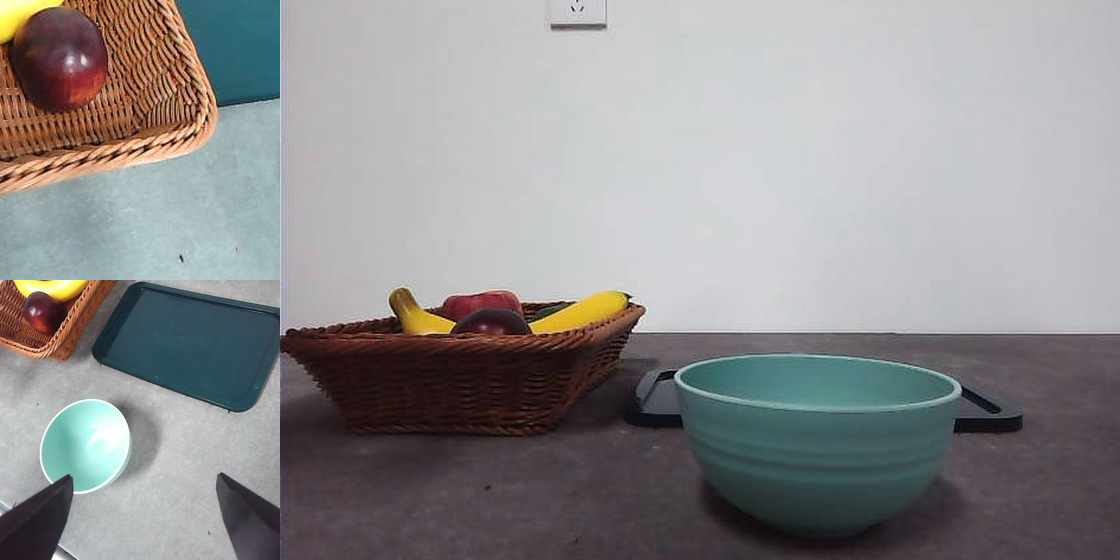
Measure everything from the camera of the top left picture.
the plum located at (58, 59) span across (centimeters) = 6
